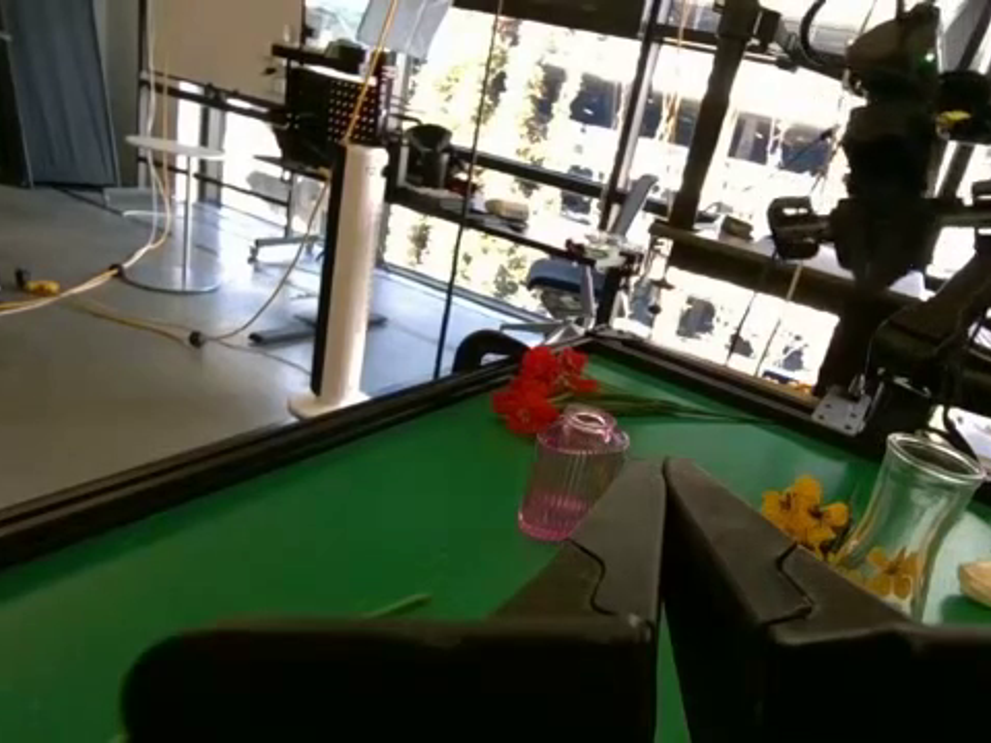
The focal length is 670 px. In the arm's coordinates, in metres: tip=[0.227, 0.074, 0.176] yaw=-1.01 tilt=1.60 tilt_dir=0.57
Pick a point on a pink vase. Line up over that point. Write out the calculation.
Pink vase: at (574, 475)
Going straight down, the gripper lands: below the image
Error right in the image ≈ 0.015 m
Error up in the image ≈ 0.283 m
Image right, in the arm's axes = (cos(yaw), sin(yaw)) = (cos(-1.01), sin(-1.01)) = (0.532, -0.847)
Image up, in the arm's axes = (-sin(yaw), cos(yaw)) = (0.847, 0.532)
Move = error right × image right + error up × image up = 0.015 × (0.532, -0.847) + 0.283 × (0.847, 0.532) = (0.248, 0.138) m
Target = tip + move = (0.227, 0.074) + (0.248, 0.138) = (0.475, 0.212) m
Length of the move = √(0.248² + 0.138²) = 0.284 m
Lined up before moving (within 0.02 m)? 0.284 ≥ 0.02, so no
